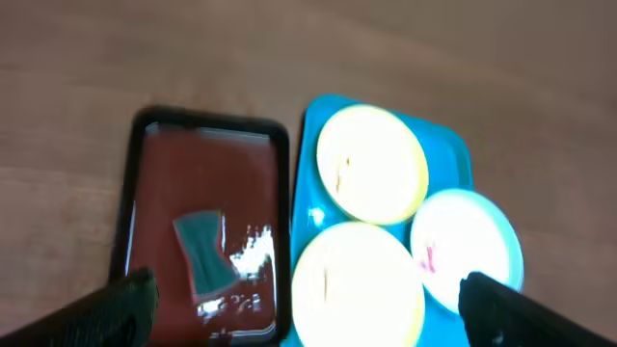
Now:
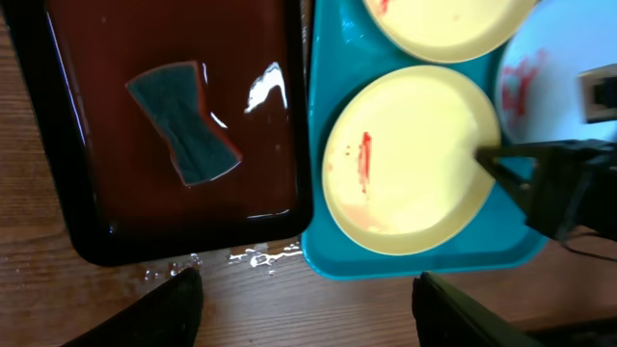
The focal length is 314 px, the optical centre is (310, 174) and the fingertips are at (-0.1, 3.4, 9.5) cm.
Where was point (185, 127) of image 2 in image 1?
[207, 251]
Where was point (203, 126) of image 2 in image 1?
[218, 253]
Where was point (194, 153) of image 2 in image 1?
[208, 270]
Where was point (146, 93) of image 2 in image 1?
[186, 226]
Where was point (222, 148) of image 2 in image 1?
[228, 269]
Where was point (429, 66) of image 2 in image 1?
[366, 224]
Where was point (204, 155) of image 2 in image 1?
[215, 272]
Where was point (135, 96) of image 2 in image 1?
[177, 229]
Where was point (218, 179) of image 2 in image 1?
[221, 293]
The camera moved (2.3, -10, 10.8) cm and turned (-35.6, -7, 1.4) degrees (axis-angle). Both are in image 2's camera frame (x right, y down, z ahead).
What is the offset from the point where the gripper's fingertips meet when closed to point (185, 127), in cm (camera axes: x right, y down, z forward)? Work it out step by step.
Same point in image 1: (207, 251)
Lens distortion: small
Without the rotation = (207, 251) rotated by (35.6, 7, -1.4) degrees = (245, 51)
Disparity in y = 51 − 127 = -76 px
Pixels from centre = 51 − 174 = -123 px
Depth = (focal length × move down − pixels from centre × move ahead) ÷ disparity = (314 × (-10) − (-123) × 10.8) ÷ (-76) = (-3140 − (-1328.4)) ÷ (-76) = -1811.6 ÷ (-76) = 23.8 cm
Right of the camera = (x − centre x) × depth ÷ focal length = (185 − 310) × 23.8 ÷ 314 = -9.5 cm
Down from the camera = (y − centre y) × depth ÷ focal length = (127 − 174) × 23.8 ÷ 314 = -3.6 cm
From the fingertips = (right, down, depth) − fingertips = (-9.5, -3.6, 23.8) − (-0.1, 3.4, 9.5) = (-9.4, -7.0, 14.3) cm
Is that point where the fingertips would close? no
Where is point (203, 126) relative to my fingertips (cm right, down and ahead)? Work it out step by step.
Same point in image 1: (218, 253)
Lens distortion: small
Without the rotation = (218, 253) rotated by (35.6, 7, -1.4) degrees = (256, 53)
Disparity in y = 53 − 126 = -73 px
Pixels from centre = 53 − 174 = -121 px
Depth = (focal length × move down − pixels from centre × move ahead) ÷ disparity = (314 × (-10) − (-121) × 10.8) ÷ (-73) = (-3140 − (-1306.8)) ÷ (-73) = -1833.2 ÷ (-73) = 25.1 cm
Right of the camera = (x − centre x) × depth ÷ focal length = (203 − 310) × 25.1 ÷ 314 = -8.6 cm
Down from the camera = (y − centre y) × depth ÷ focal length = (126 − 174) × 25.1 ÷ 314 = -3.8 cm
From the fingertips = (right, down, depth) − fingertips = (-8.6, -3.8, 25.1) − (-0.1, 3.4, 9.5) = (-8.5, -7.2, 15.6) cm
Is that point where the fingertips would close? no
